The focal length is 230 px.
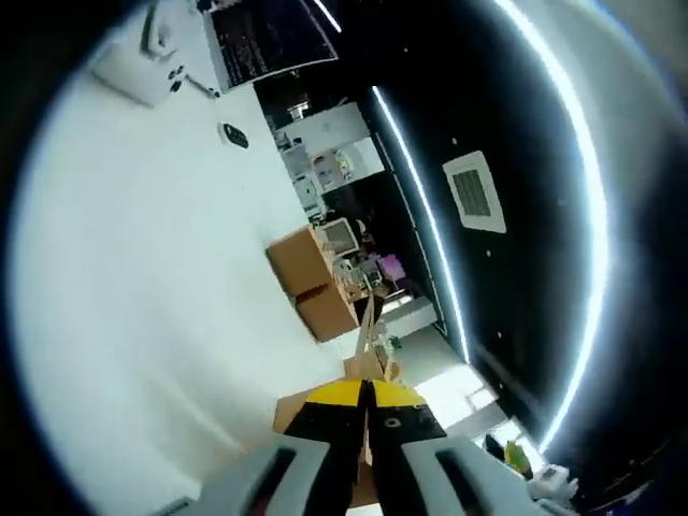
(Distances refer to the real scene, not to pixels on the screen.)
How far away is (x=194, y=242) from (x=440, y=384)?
5807 mm

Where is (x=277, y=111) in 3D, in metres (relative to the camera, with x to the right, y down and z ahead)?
(-1.876, -3.758, 3.866)

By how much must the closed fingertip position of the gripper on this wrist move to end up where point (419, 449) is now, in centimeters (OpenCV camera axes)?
(1.9, -0.1, -7.4)

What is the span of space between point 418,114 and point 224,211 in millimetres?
3284

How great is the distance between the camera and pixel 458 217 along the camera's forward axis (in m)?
3.037

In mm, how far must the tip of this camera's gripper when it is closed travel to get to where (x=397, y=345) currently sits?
4796

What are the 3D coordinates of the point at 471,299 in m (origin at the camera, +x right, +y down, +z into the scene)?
(2.006, 0.395, 3.785)

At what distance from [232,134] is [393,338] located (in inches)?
187.21

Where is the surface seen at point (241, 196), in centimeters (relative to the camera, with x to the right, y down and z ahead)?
(-19.3, -13.2, 31.4)

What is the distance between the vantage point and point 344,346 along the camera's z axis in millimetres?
624

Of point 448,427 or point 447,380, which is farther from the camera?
point 447,380

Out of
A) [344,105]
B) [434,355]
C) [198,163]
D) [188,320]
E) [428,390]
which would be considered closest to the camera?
[188,320]

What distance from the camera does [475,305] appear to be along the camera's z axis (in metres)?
3.720

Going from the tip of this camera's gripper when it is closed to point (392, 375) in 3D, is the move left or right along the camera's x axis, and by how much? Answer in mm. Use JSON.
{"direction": "right", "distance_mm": 78}

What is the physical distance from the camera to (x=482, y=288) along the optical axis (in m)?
3.258

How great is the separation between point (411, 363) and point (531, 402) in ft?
11.333

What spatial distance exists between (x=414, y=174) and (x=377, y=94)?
66.58 inches

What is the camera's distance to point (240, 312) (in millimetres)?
204

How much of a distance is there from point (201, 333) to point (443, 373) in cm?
592.1

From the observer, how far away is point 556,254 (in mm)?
1512

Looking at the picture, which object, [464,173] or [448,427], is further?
[448,427]

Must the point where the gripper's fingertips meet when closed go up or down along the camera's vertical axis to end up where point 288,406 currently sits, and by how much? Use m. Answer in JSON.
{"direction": "down", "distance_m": 0.071}

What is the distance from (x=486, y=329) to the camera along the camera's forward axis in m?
3.605

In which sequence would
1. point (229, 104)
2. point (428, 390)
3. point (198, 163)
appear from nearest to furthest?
point (198, 163) → point (229, 104) → point (428, 390)

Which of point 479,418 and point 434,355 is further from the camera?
point 434,355

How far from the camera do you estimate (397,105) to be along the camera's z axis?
282.5 cm

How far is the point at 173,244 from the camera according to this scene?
0.133 m
